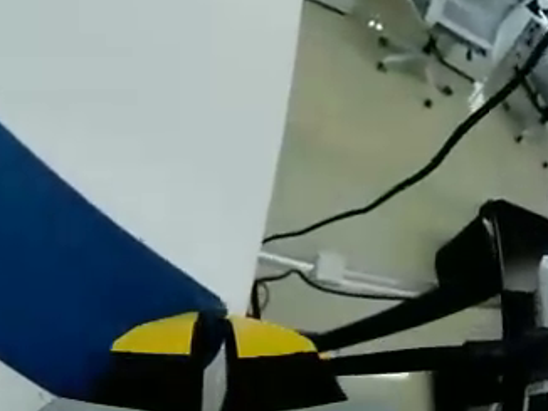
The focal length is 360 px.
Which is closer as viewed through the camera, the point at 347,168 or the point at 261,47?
the point at 261,47

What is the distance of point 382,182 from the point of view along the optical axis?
1439mm

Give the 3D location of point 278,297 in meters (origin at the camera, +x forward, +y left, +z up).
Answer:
(1.089, -0.019, -0.288)

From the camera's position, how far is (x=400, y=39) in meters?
2.185

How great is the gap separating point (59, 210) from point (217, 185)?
0.102m

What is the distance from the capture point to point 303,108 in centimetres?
150.2

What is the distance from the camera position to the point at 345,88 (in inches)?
65.77

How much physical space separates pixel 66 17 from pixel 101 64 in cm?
8.8

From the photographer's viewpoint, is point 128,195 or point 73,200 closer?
point 73,200

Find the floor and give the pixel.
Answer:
(421, 161)

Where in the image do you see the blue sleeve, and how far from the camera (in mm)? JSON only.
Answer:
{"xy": [2, 220], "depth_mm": 162}

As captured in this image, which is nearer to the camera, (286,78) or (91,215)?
(91,215)

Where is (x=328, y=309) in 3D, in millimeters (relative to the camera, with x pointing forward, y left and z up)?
(1122, -184, -340)

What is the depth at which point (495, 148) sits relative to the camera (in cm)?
193.9

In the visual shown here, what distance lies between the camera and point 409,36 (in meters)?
2.285

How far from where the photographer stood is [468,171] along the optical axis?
1.690m

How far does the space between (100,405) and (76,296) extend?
121 millimetres

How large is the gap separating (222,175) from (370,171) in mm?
1287

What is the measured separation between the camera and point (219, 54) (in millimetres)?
301
